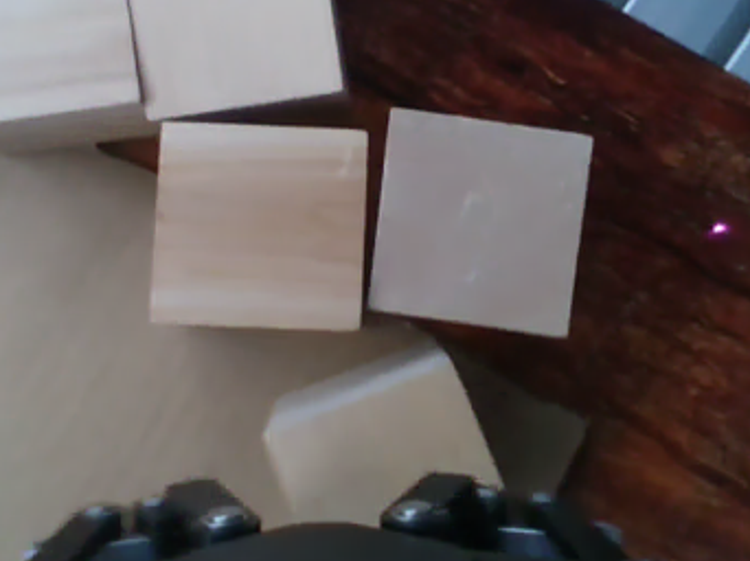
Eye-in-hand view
Suppose a hand passes sideways just in front of the lens, blocking the tiny wooden cube at (259, 185) later than the small block at (485, 178). From which side, right or left, did it enter?
right
For a person facing the camera, which one is on their right, the small block at (485, 178) or the tiny wooden cube at (259, 185)?
the tiny wooden cube
